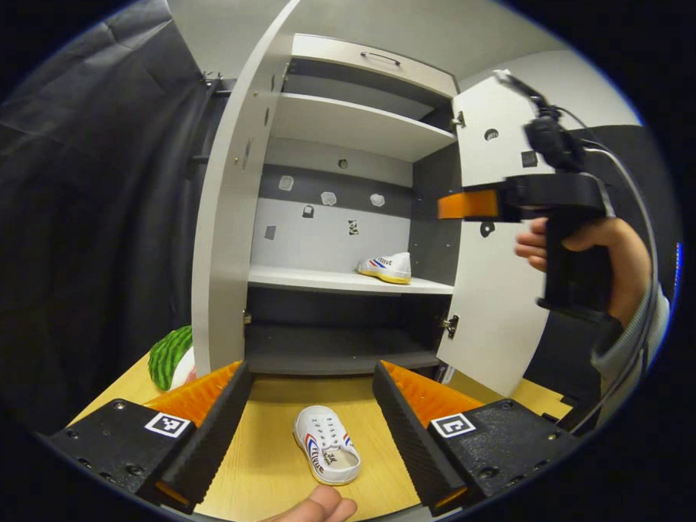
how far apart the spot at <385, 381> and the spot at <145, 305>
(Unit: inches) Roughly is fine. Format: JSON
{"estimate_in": 34}
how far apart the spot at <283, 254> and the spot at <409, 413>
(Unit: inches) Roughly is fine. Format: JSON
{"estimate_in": 24}
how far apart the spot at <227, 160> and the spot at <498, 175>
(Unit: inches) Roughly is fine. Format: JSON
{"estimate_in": 19}
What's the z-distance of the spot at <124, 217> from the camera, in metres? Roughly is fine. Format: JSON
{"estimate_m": 0.49}
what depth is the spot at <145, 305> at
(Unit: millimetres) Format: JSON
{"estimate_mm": 610}
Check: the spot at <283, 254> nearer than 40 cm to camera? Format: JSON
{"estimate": false}
